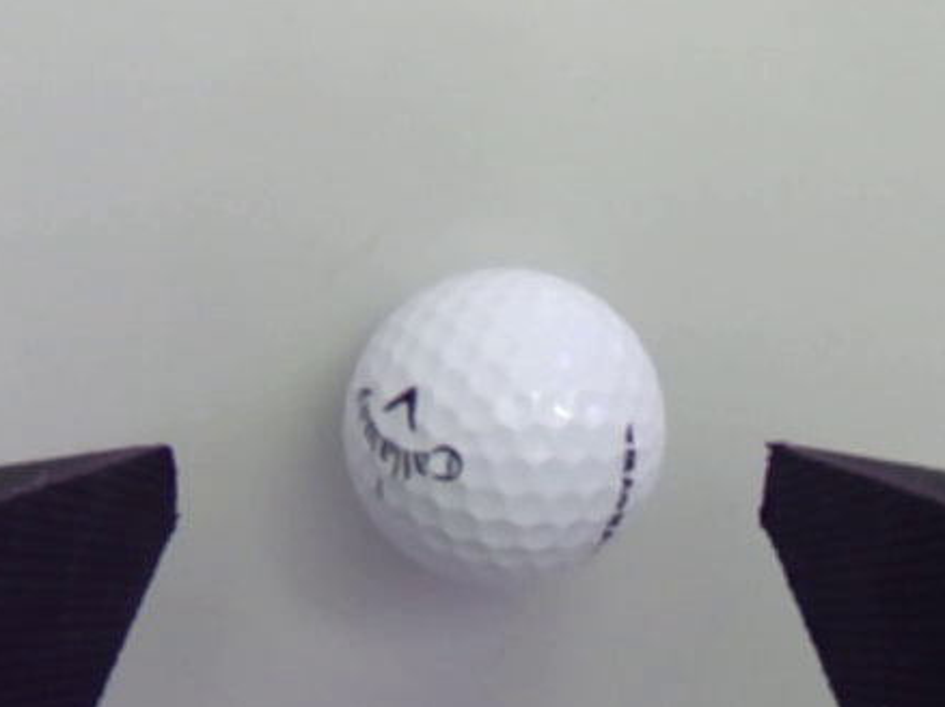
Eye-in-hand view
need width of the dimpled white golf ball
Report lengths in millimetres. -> 40 mm
